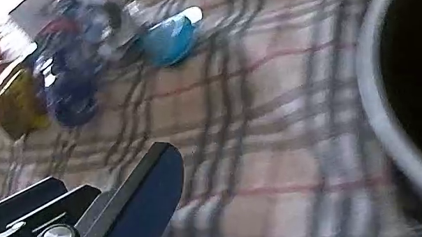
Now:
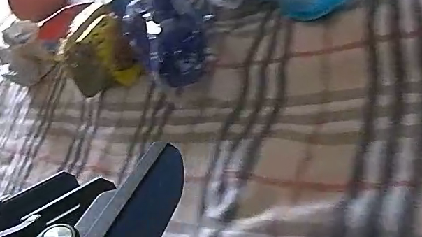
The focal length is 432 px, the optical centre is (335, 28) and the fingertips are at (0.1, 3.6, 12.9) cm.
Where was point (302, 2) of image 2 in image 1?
[160, 52]
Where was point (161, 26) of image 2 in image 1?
[55, 79]
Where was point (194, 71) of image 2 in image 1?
[86, 114]
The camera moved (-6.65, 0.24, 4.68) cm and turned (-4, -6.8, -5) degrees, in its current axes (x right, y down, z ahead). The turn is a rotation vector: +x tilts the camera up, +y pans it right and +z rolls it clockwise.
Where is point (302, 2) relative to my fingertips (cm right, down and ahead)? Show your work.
Same point in image 1: (160, 52)
Lens distortion: too large to triangulate
Depth ≈ 24.3 cm
Right of the camera = (x - centre x) · depth / focal length = (302 - 335) · 24.3 / 432 = -1.9 cm
Down from the camera = (y - centre y) · depth / focal length = (2 - 28) · 24.3 / 432 = -1.5 cm
Offset = (right, down, depth) - fingertips = (-1.9, -1.5, 24.3) - (0.1, 3.6, 12.9) = (-2.0, -5.1, 11.4) cm
If I closed now, would that point be between the fingertips? no
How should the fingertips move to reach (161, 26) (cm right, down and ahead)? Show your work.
Same point in image 1: (55, 79)
Lens distortion: too large to triangulate
Depth ≈ 23.1 cm
Right of the camera ≈ -9.9 cm
Down from the camera ≈ -0.1 cm
Offset = (right, down, depth) - fingertips = (-9.9, -0.1, 23.1) - (0.1, 3.6, 12.9) = (-10.0, -3.7, 10.2) cm
If I closed now, would that point be between the fingertips? no
